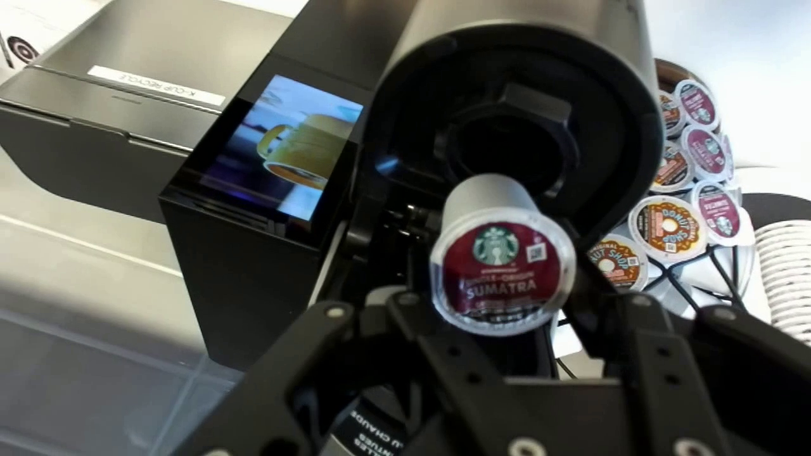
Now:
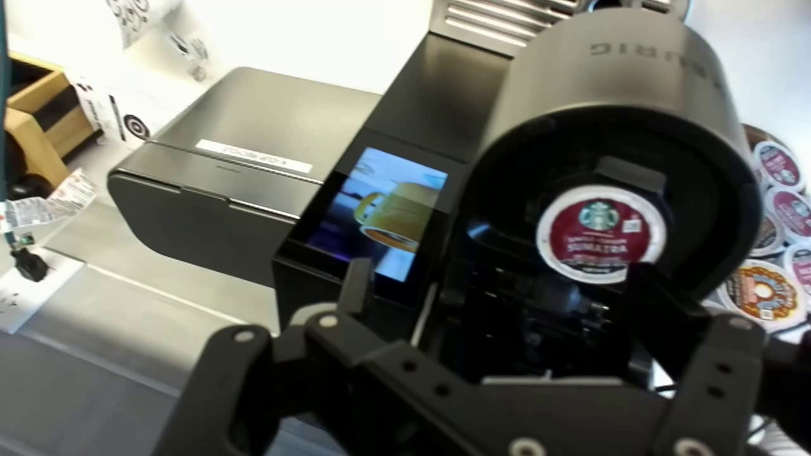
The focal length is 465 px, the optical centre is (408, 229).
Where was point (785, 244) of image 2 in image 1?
[695, 181]
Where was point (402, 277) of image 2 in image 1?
[307, 216]
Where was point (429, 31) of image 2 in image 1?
out of view
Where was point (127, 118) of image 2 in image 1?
[11, 40]
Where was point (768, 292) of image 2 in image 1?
[673, 227]
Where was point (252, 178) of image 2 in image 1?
[156, 111]
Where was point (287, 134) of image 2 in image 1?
[196, 62]
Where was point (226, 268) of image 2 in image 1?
[136, 210]
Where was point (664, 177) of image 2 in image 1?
[570, 106]
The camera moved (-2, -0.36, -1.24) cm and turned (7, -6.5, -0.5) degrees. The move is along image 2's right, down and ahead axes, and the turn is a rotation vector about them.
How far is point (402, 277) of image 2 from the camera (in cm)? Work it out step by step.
Match in image 1: (307, 216)
Lens distortion: small
Without the rotation = (307, 216) rotated by (-7, 6.5, 0.5) degrees = (361, 272)
Disparity in x = 361 - 402 = -41 px
Pixels from centre = 361 - 408 = -47 px
Depth = (focal length · move right - pixels from centre · move ahead) / disparity = (465 · (-2) - (-47) · (-1.24)) / (-41) = (-930 - 58.28) / (-41) = -988.28 / (-41) = 24.1 cm
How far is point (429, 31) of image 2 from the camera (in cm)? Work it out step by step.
Match in image 1: out of view, so can't triangulate
Depth ≈ 43.7 cm
